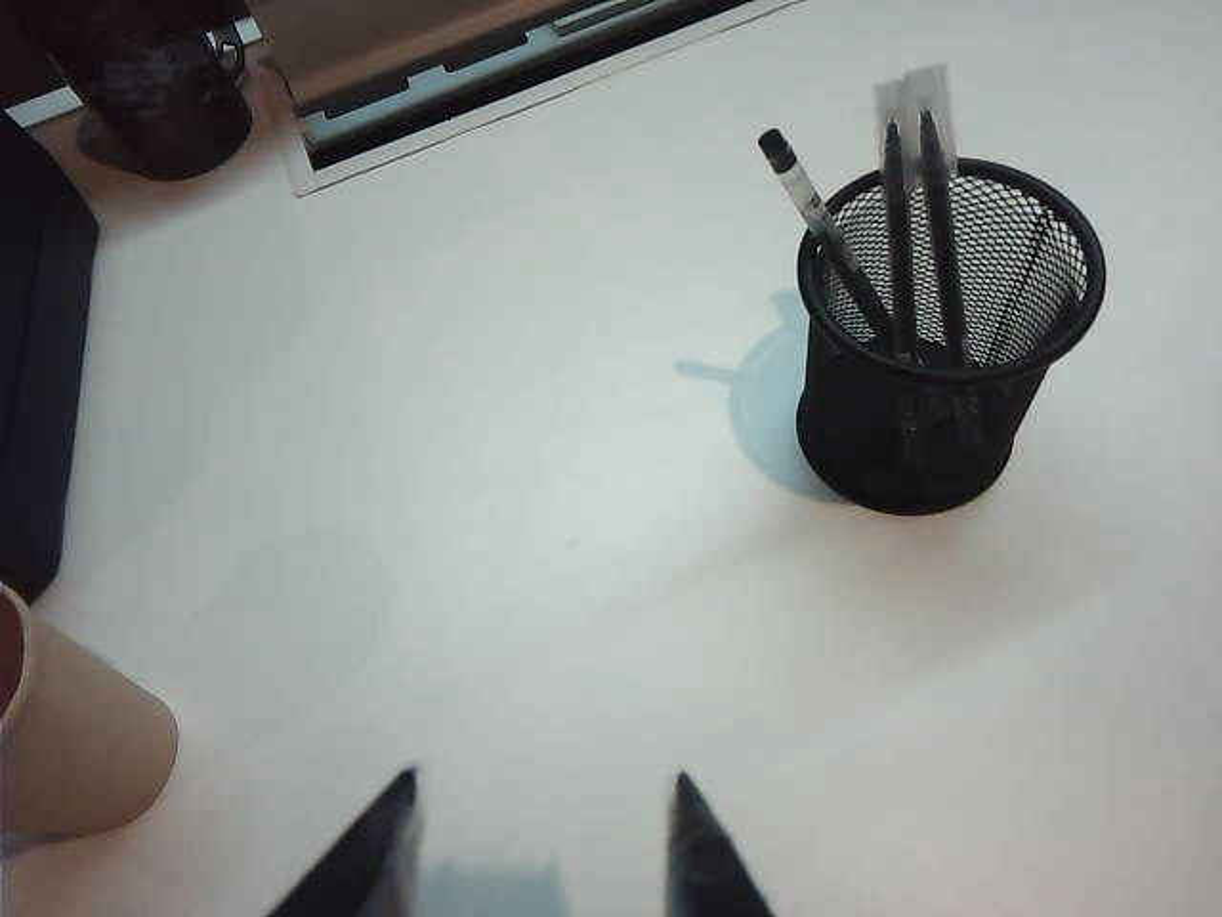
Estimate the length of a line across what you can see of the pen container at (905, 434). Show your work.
Physical span ≈ 12.8 cm
Edge pixels: (825, 482), (1014, 170)
Span in pixels = √((1014 - 825)² + (482 - 170)²) = 365 px
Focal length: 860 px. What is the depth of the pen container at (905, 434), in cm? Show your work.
Distance from the camera = focal length × physical span / span in pixels = 860 × 12.8 / 365 = 30.2 cm
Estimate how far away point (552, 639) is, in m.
0.329
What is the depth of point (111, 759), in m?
0.290
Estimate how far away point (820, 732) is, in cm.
29.9
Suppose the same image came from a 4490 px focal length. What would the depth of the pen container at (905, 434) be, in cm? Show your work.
Distance from the camera = focal length × physical span / span in pixels = 4490 × 12.8 / 365 = 157.5 cm
